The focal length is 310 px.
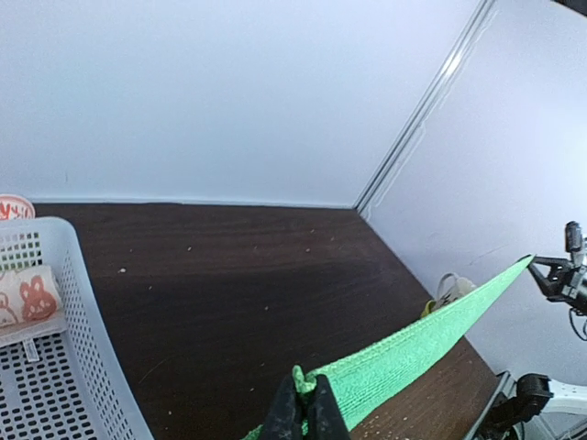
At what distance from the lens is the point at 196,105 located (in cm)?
53.2

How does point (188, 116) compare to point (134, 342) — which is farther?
point (188, 116)

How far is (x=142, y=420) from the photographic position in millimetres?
211

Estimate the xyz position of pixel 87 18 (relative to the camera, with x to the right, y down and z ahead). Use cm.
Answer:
(-32.7, -32.3, 31.8)

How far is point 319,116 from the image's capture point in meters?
0.71

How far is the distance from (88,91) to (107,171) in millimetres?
168

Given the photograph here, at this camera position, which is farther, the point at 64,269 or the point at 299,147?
the point at 299,147

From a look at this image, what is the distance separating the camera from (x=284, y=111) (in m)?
0.65

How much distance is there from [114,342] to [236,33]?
0.54 m

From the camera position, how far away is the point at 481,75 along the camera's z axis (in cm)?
71.8

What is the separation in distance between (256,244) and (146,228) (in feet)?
0.76

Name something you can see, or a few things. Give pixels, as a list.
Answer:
- smaller pinkish-beige towel (27, 297)
- green hem (422, 344)

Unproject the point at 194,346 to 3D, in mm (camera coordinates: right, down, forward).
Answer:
(-152, 167, 403)

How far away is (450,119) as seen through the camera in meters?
0.81

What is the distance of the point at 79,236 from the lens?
0.43 metres

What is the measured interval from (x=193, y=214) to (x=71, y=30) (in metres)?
0.43

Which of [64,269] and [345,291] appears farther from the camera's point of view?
[345,291]

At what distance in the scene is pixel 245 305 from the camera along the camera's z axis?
508 mm
